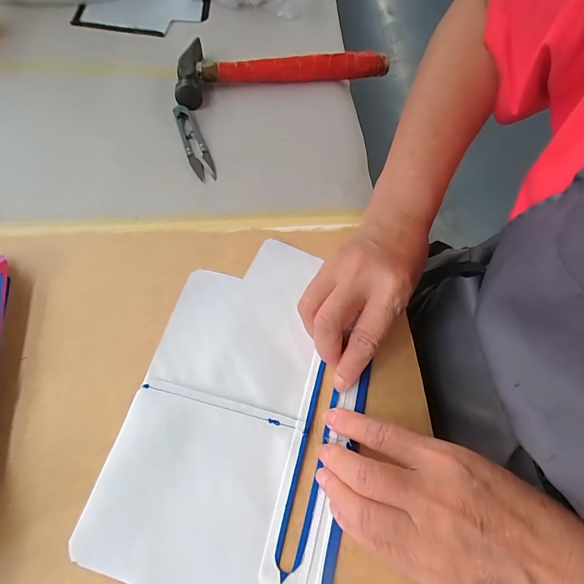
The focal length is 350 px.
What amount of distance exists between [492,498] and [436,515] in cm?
3.1

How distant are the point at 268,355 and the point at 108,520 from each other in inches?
5.82

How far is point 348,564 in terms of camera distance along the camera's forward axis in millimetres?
222

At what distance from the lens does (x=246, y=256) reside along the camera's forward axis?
0.316 metres

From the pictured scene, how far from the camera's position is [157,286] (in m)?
0.298

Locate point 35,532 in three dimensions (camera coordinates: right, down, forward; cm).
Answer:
(-16.5, 15.4, 22.4)

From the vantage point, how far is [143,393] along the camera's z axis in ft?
0.849

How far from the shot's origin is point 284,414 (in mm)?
257

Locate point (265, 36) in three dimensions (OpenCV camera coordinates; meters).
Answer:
(-0.038, -0.365, 0.500)

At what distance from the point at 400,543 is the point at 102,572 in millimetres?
182

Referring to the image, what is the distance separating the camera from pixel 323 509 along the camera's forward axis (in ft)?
0.767

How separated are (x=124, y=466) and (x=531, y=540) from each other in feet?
0.798

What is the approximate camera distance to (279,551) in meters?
0.224

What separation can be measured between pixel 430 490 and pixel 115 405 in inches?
8.62

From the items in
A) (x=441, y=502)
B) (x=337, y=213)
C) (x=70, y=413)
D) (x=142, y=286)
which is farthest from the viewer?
(x=337, y=213)

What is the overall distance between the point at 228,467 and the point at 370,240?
19.0 centimetres

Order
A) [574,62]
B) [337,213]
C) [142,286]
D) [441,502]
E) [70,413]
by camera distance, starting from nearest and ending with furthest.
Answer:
1. [441,502]
2. [574,62]
3. [70,413]
4. [142,286]
5. [337,213]

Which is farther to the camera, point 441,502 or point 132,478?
point 132,478

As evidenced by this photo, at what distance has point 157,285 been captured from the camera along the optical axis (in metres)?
0.298

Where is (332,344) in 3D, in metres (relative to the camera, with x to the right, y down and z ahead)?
(0.028, 0.037, 0.242)

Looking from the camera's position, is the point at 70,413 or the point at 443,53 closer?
the point at 70,413

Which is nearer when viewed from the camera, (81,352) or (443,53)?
(81,352)

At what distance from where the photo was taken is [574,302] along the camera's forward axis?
0.158m
